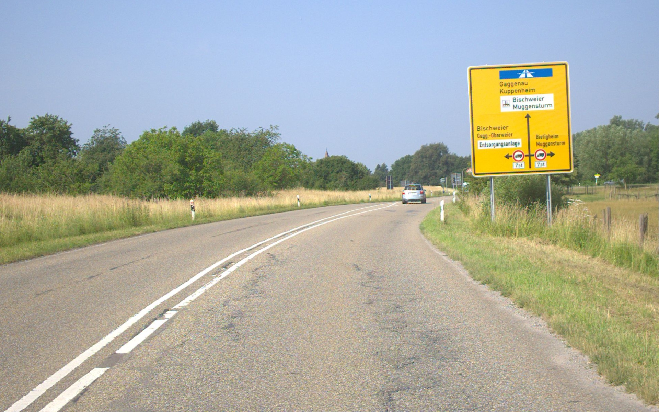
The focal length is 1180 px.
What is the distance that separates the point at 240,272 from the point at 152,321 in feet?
22.6

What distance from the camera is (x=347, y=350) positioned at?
416 inches

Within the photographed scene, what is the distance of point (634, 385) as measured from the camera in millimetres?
8354

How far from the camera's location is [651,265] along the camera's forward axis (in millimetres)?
24726

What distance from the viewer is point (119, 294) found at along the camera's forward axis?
52.6 ft

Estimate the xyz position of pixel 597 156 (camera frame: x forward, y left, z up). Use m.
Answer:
(36.06, -8.28, 1.38)

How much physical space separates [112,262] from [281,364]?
44.9 feet

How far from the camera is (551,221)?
35.3 metres

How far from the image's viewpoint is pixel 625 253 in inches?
1064

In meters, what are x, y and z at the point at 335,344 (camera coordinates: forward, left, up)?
(11.06, -0.08, -1.33)

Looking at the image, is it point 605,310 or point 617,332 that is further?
point 605,310

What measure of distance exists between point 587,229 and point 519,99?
594cm

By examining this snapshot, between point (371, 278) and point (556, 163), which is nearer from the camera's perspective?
point (371, 278)

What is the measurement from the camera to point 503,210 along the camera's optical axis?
39391 millimetres

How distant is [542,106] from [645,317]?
945 inches

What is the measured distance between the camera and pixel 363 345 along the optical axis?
10794mm

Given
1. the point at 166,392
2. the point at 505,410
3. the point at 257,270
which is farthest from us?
the point at 257,270

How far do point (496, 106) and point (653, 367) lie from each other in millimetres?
27892

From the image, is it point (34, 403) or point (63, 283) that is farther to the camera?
point (63, 283)

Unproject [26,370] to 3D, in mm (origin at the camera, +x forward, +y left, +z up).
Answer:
(9566, 2443, -1362)

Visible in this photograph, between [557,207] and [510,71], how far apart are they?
17.8 ft

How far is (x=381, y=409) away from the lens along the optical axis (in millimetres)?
7918

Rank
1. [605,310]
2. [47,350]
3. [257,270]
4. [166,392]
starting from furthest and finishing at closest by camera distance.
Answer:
[257,270] > [605,310] > [47,350] > [166,392]
